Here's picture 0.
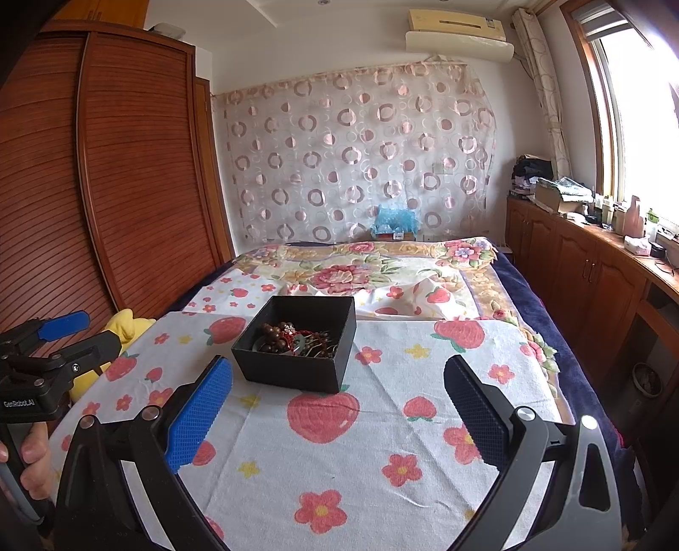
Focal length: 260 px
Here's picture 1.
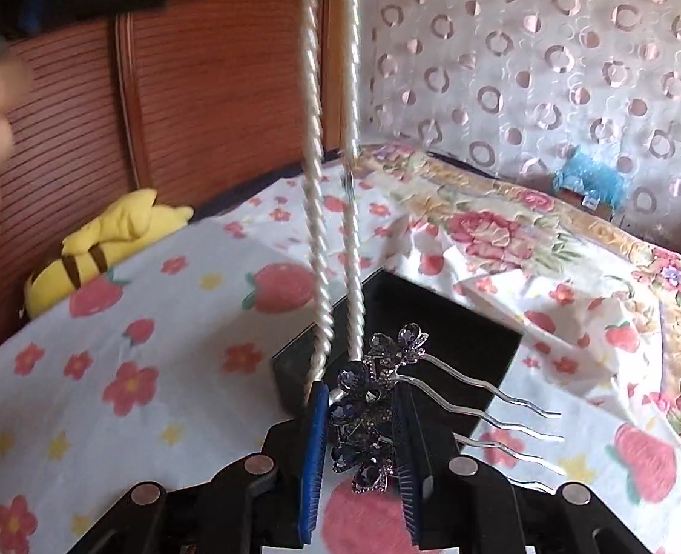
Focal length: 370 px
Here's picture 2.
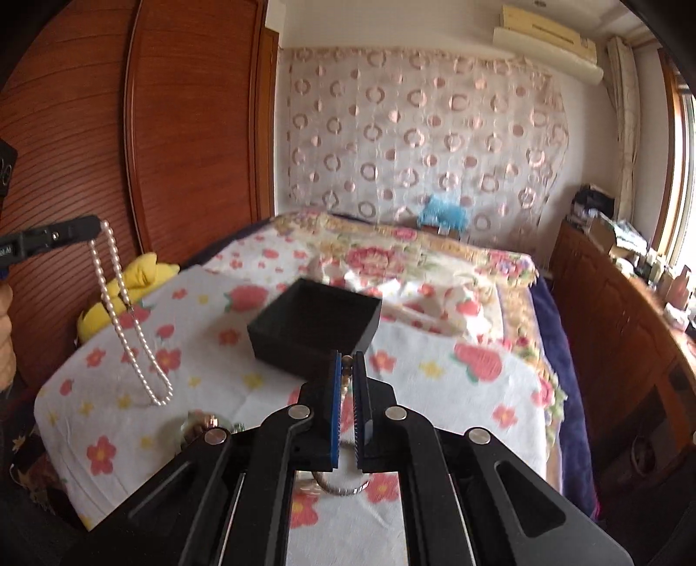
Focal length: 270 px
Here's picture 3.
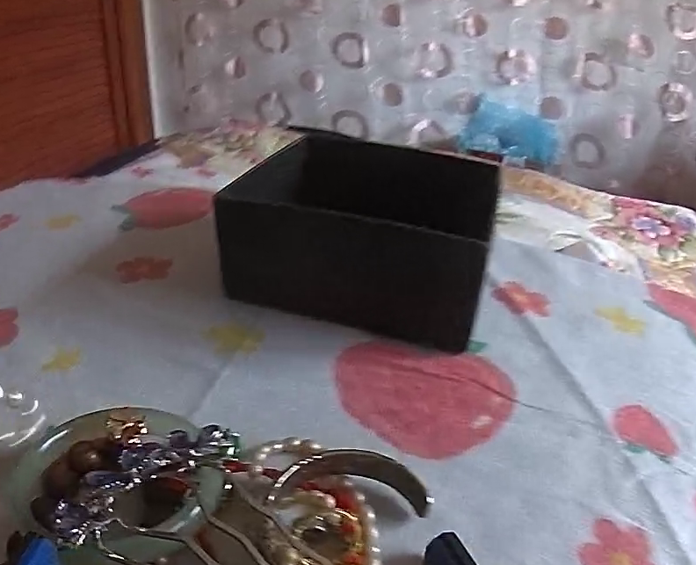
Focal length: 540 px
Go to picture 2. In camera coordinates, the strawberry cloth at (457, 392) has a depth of 1 foot.
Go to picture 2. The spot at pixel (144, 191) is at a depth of 2 feet.
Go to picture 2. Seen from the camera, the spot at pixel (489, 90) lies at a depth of 4 feet.
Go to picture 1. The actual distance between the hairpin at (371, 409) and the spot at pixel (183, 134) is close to 3 feet.
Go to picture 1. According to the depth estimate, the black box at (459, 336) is 1 foot from the camera.
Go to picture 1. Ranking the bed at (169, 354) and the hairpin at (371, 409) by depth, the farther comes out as the bed.
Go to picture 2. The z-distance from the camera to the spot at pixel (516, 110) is 4 feet.
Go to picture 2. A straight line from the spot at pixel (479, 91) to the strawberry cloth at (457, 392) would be 7 feet long.
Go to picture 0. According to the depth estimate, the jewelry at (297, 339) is 1 foot from the camera.
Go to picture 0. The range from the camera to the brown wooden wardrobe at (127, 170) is 2 feet.
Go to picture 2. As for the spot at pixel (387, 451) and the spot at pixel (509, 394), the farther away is the spot at pixel (509, 394).
